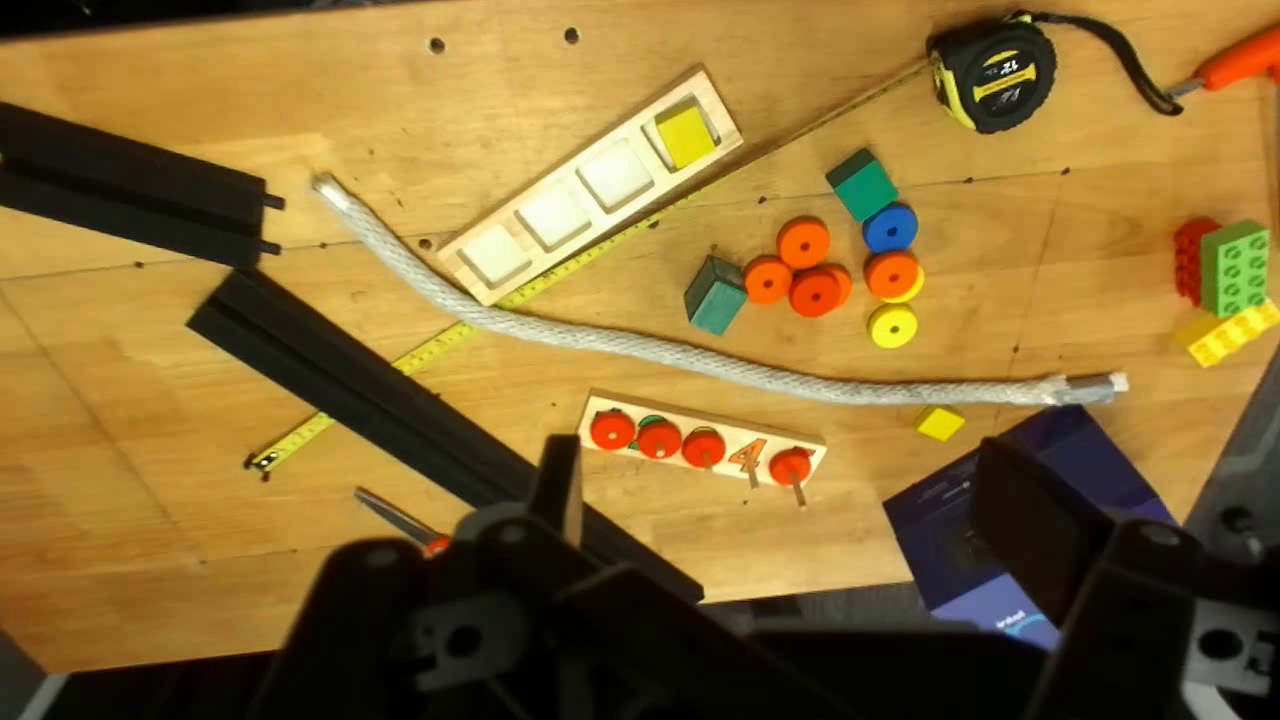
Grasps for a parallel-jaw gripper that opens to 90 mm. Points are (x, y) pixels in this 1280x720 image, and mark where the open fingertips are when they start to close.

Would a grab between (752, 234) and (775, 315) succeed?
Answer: Yes

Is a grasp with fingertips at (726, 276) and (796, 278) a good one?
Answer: No

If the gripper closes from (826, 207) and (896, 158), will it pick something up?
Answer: Yes

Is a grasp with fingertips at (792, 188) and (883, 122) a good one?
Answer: No

